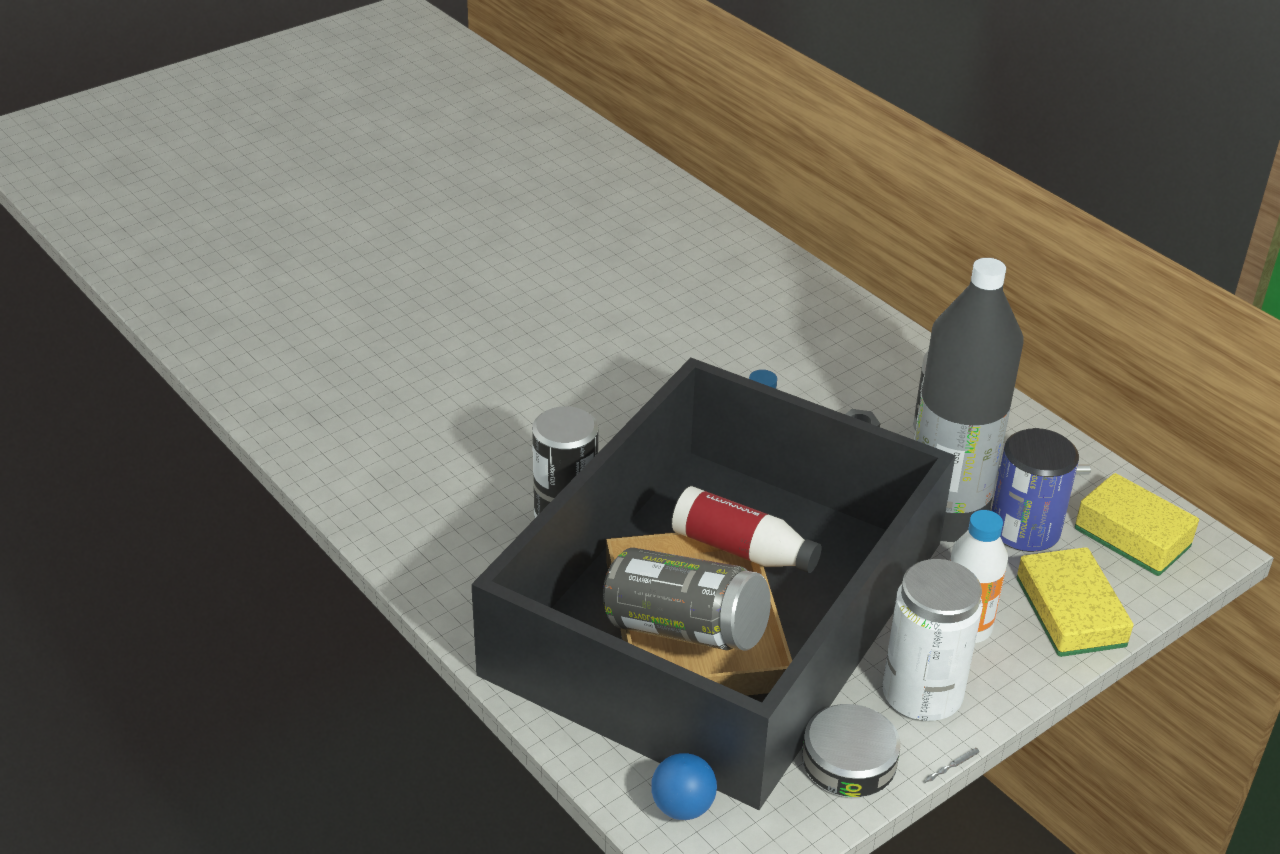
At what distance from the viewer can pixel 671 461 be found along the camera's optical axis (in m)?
1.838

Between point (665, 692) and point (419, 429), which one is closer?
point (665, 692)

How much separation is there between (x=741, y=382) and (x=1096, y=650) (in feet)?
1.448

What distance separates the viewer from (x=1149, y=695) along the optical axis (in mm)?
2173

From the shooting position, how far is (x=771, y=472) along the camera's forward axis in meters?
1.831

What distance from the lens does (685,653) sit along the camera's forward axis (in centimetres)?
163.9

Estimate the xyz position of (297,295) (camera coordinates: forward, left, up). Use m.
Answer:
(2.098, 0.415, 0.159)

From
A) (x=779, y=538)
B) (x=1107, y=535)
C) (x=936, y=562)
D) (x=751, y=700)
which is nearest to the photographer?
(x=751, y=700)

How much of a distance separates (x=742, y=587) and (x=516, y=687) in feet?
0.788

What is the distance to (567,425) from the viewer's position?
1.724 m

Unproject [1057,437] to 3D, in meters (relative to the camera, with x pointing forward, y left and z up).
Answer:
(1.744, -0.421, -0.011)

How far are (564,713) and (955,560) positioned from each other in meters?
0.392

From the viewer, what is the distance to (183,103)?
2457 mm

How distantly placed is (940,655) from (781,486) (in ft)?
1.158

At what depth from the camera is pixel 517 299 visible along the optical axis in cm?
210.1

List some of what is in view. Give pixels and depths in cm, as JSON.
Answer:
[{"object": "sponge", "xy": [1074, 602], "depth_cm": 167.3}, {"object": "jar", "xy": [686, 599], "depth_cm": 154.0}]

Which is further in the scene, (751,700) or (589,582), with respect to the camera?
(589,582)

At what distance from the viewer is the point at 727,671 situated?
162.3 centimetres
